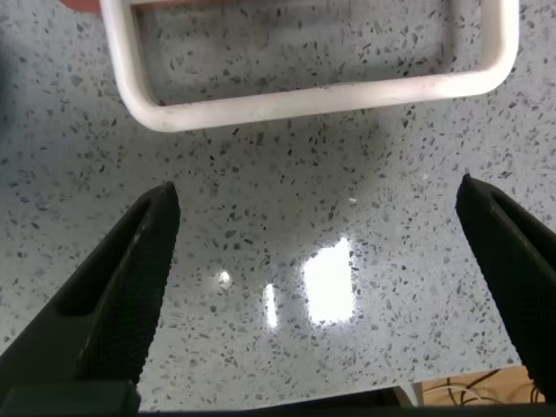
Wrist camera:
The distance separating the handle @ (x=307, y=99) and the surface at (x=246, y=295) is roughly 100 mm.
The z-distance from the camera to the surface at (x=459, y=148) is 182 mm.
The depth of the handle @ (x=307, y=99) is 136 mm.
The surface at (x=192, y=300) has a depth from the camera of 184 mm.
